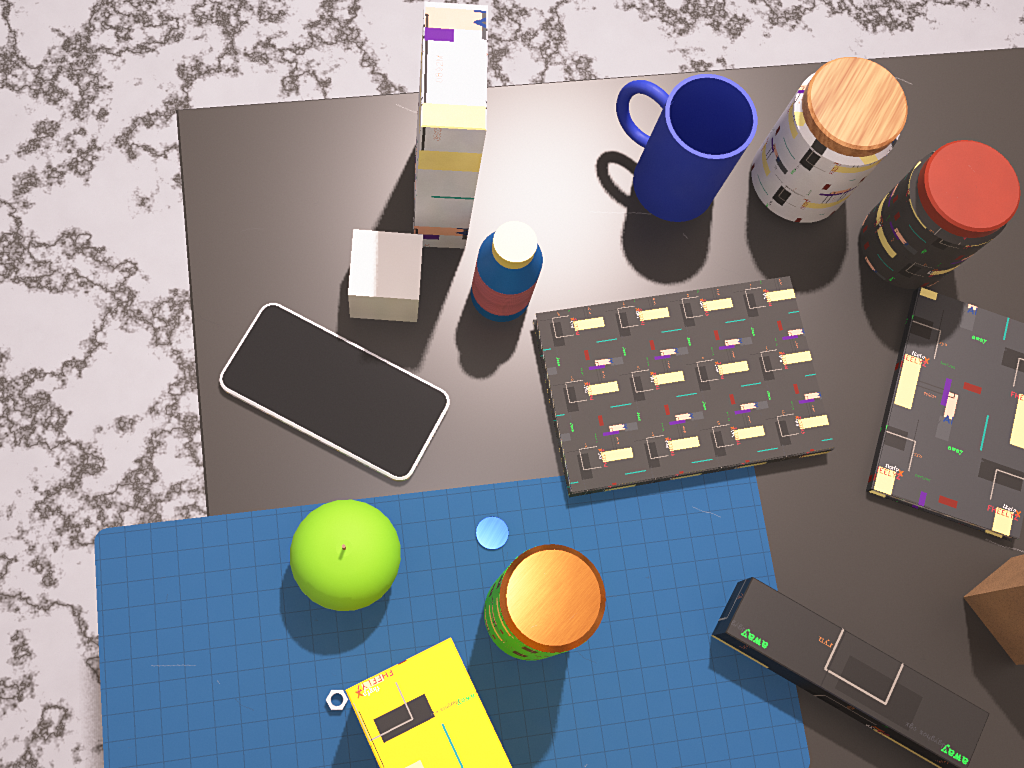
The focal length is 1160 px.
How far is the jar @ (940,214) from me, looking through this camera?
821 mm
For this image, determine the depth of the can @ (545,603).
710 mm
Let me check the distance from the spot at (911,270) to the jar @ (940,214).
78 mm
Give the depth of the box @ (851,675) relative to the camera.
803 mm
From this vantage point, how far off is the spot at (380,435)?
844 mm
